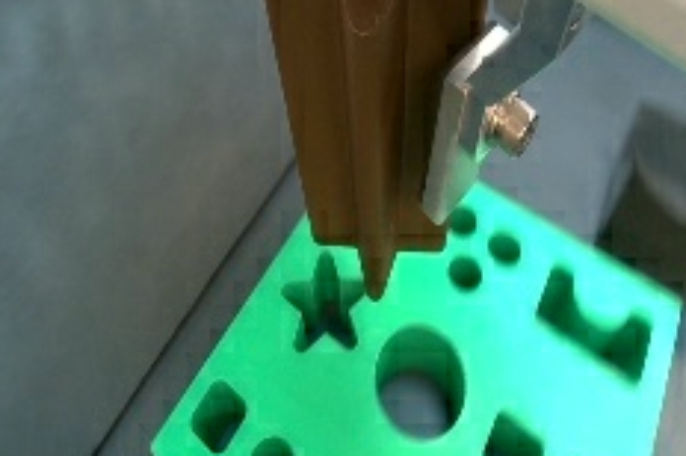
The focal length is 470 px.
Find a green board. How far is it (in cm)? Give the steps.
Pixel: (548, 356)
Opposite edges: (190, 387), (663, 387)
Apparent size = 663 − 190 = 473 px
Physical size ≈ 27.1 cm
Distance from the camera = focal length × physical size / apparent size = 470 × 27.1 / 473 = 26.9 cm
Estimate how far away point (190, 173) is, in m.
0.348
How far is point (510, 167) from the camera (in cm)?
40.1
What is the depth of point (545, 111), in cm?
43.0
